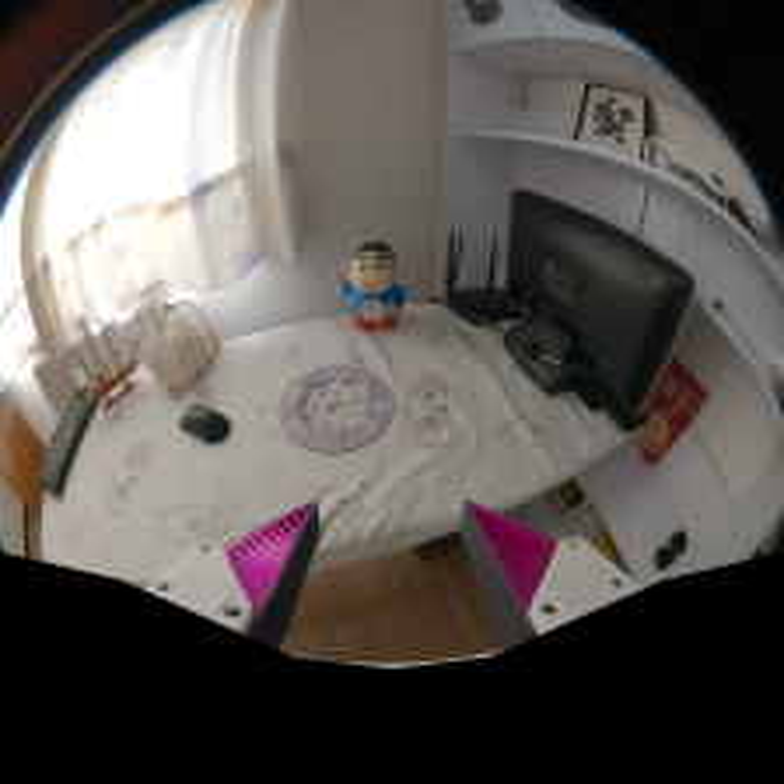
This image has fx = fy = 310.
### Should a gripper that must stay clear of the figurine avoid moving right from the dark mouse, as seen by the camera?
yes

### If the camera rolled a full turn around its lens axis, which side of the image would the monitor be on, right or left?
right

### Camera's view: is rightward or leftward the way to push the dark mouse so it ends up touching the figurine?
rightward

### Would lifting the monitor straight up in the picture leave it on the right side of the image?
yes

